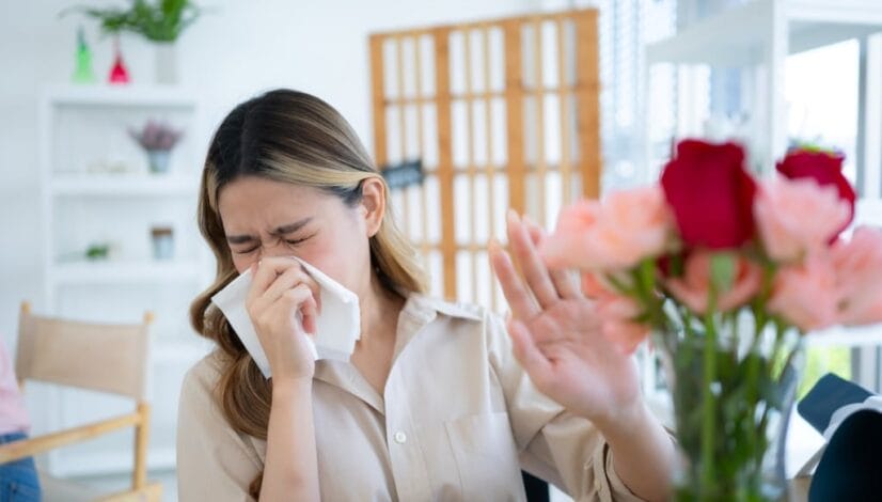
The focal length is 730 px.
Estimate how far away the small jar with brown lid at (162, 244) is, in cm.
313.3
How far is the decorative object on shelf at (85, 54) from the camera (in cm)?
307.8
